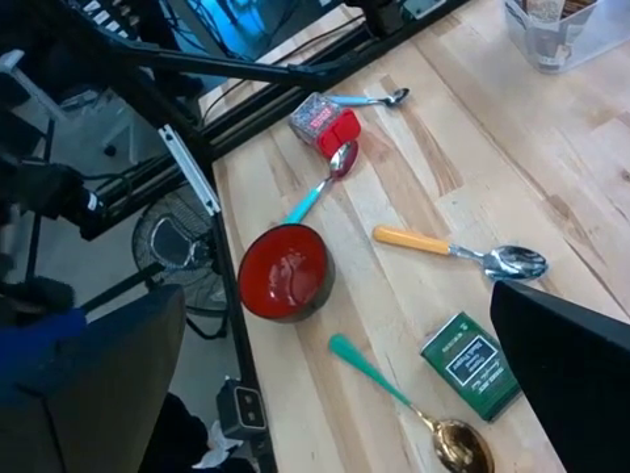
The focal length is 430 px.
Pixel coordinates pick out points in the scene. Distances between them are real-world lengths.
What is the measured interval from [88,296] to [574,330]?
2263 mm

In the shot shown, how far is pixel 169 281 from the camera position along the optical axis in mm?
1365

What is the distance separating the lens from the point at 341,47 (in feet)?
2.262

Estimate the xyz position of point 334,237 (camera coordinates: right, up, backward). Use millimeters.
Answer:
(24, -1, -543)

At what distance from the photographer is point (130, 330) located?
79 millimetres

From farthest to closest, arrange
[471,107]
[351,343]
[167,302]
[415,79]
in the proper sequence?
1. [415,79]
2. [471,107]
3. [351,343]
4. [167,302]

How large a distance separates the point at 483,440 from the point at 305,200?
0.347m

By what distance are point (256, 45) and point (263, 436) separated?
2.250 m

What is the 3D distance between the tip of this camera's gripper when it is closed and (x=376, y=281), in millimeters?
387

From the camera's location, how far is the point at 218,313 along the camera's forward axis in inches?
58.98

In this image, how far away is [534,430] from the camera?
0.363 m

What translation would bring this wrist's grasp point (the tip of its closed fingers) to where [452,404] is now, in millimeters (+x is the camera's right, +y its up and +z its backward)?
(119, -138, -290)

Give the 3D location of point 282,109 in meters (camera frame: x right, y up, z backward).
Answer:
(-0.052, 0.204, -0.688)

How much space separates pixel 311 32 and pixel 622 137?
53.2 cm

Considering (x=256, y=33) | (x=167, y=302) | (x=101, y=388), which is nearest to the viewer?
(x=101, y=388)

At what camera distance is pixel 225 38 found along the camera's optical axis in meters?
2.399

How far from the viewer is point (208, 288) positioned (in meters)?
1.421

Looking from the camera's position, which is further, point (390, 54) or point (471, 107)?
point (390, 54)

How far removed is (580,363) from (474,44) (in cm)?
61.2

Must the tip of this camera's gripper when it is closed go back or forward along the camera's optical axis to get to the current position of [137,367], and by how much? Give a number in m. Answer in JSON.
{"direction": "back", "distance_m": 0.029}

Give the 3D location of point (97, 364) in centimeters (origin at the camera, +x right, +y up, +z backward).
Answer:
(-3.5, -2.1, -6.8)

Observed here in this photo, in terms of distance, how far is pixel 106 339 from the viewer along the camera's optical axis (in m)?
0.074

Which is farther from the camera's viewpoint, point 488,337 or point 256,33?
point 256,33

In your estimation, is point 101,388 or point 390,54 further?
point 390,54

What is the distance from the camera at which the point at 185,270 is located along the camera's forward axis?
134.1 centimetres

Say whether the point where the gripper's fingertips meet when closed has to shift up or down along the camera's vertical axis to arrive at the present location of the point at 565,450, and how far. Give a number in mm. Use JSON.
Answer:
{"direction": "down", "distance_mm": 24}

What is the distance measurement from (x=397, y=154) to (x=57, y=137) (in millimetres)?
3134
